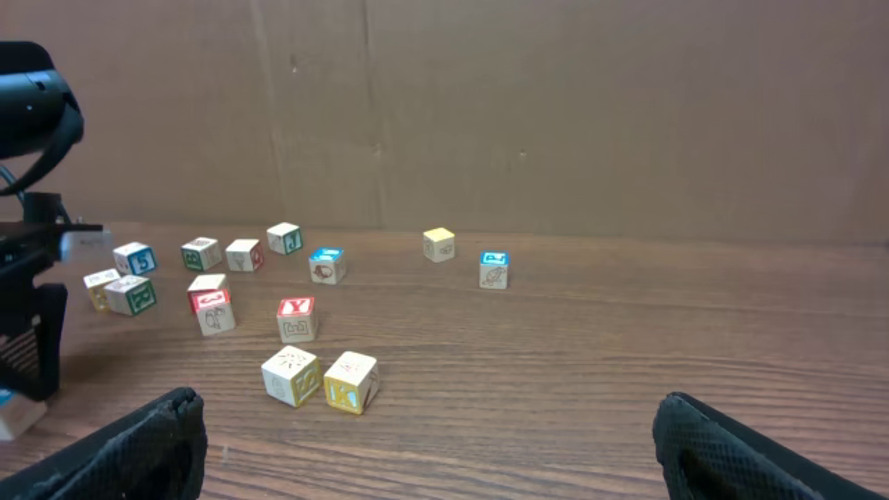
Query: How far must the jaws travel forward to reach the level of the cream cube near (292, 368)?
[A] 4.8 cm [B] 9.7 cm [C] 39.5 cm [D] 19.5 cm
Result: D
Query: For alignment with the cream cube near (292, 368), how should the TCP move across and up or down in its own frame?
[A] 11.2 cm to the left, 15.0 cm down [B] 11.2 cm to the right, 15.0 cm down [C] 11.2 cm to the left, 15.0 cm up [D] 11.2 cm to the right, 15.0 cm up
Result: A
